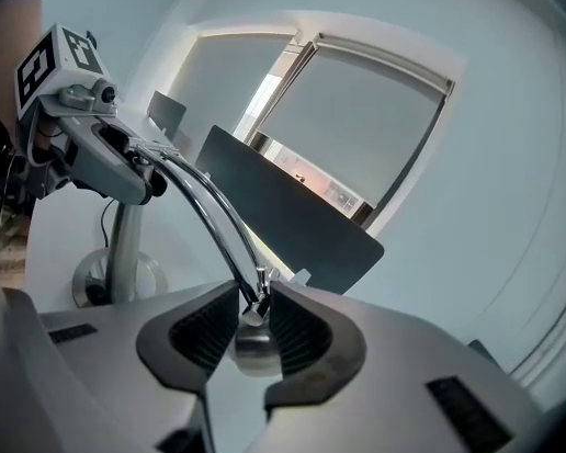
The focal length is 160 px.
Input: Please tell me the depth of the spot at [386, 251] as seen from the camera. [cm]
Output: 46.3 cm
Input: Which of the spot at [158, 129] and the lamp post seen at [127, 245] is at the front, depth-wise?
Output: the lamp post seen at [127, 245]
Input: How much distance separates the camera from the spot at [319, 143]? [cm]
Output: 70.3 cm
